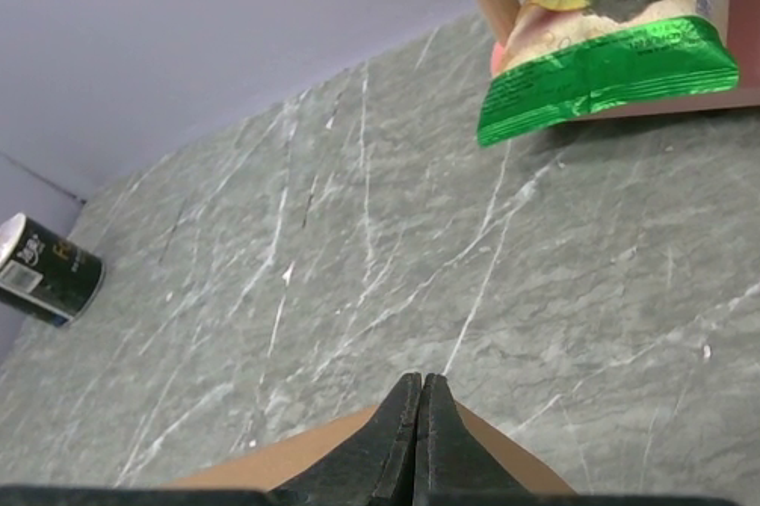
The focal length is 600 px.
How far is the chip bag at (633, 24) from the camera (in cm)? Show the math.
Actual size ≈ 13.6 cm
Opposite edges: (503, 54), (727, 3)
Size in pixels = √((727 - 503)² + (54 - 3)²) = 230 px
Depth = focal length · actual size / size in pixels = 600 · 13.6 / 230 = 35.5 cm
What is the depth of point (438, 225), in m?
0.470
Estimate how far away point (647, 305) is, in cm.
34.6
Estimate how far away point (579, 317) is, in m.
0.365
